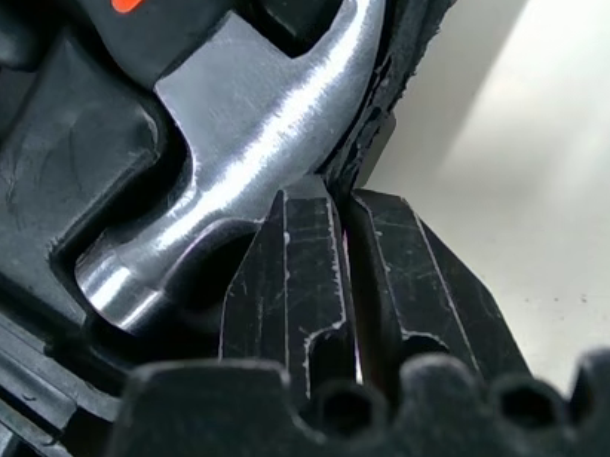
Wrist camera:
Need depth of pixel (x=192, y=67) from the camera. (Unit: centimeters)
~11.0 cm
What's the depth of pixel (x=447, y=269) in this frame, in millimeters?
~79 mm
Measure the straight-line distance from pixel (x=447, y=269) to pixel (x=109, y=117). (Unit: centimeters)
~7.4 cm
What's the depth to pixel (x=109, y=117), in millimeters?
~115 mm
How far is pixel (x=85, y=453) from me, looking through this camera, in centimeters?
~12.6 cm
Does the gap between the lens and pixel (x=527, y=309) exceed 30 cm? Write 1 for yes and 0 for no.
0
